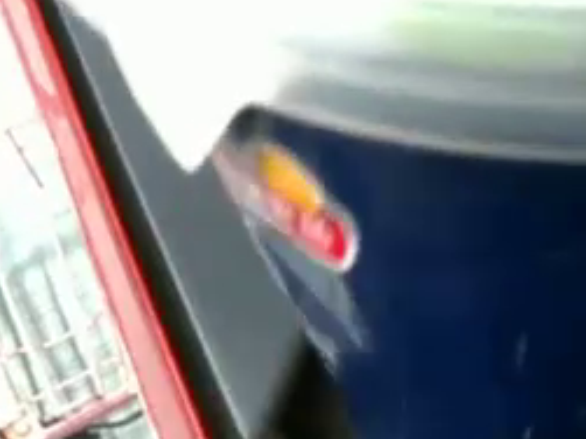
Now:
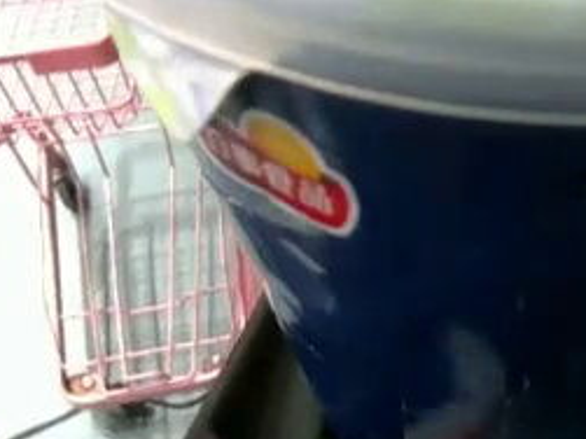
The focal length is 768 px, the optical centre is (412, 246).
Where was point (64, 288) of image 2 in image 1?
out of view
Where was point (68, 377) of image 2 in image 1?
[0, 428]
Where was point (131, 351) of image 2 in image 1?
[58, 383]
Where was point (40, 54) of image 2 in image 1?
out of view
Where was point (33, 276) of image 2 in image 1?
out of view
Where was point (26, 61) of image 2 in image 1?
out of view
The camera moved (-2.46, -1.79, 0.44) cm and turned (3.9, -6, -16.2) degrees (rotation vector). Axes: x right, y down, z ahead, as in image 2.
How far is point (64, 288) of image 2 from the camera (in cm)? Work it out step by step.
In image 1: out of view, so can't triangulate
Depth ≈ 131.8 cm
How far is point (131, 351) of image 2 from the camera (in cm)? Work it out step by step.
In image 1: (58, 383)
Lens distortion: small
With the camera's turn undone = (58, 383) rotated by (-3.9, 6, 16.2) degrees = (117, 339)
Parallax in x = 117 − 131 = -14 px
Pixels from centre = 117 − 412 = -295 px
Depth = (focal length × move right − pixels from centre × move ahead) ÷ parallax = (768 × (-2.46) − (-295) × 0.44) ÷ (-14) = (-1889.28 − (-129.8)) ÷ (-14) = -1759.48 ÷ (-14) = 125.7 cm
